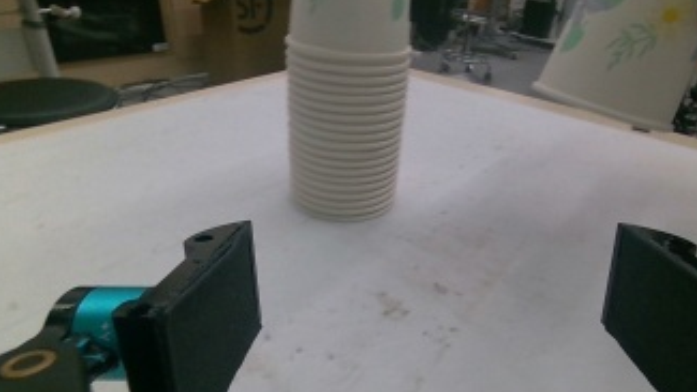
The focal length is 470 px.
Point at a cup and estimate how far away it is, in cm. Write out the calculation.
Position in the image: (618, 71)
Opposite edges: (569, 23), (695, 65)
Size in pixels = √((695 − 569)² + (65 − 23)²) = 133 px
Real size ≈ 5.8 cm
Distance = focal length × real size ÷ size in pixels = 470 × 5.8 ÷ 133 = 20.5 cm
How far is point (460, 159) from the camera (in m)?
0.40
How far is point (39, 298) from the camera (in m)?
0.21
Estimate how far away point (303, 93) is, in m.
0.26
